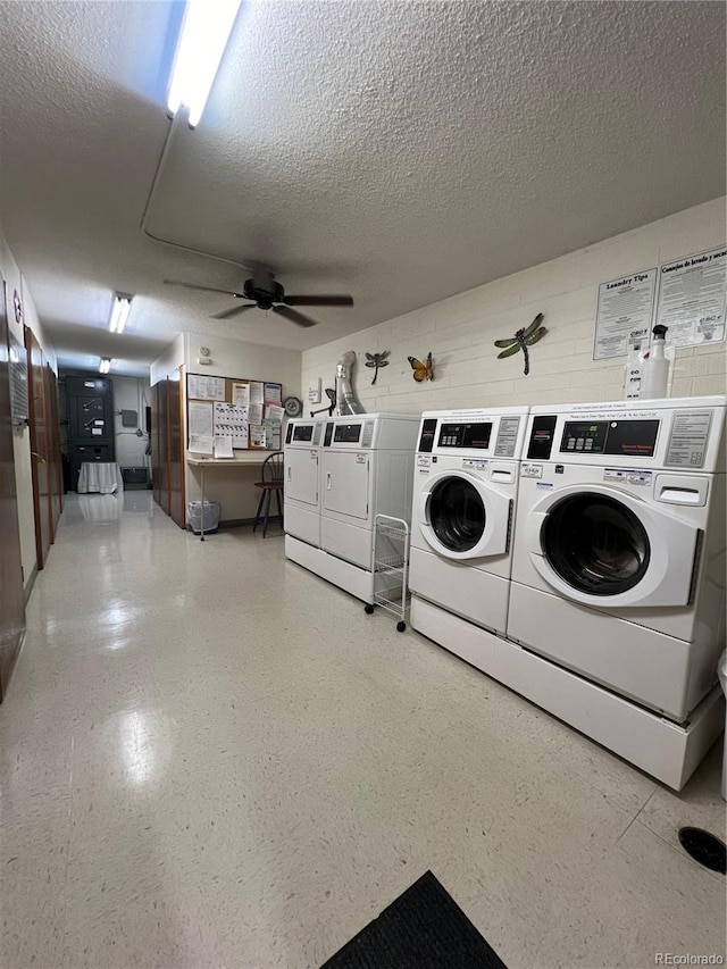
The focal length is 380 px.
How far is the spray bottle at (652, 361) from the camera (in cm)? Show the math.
Opposite edges: (659, 323), (652, 399)
True span ≈ 33.7 cm
Span in pixels = sqrt((659 - 652)^2 + (399 - 323)^2) = 76 px
Depth = focal length * true span / span in pixels = 380 * 33.7 / 76 = 168.5 cm
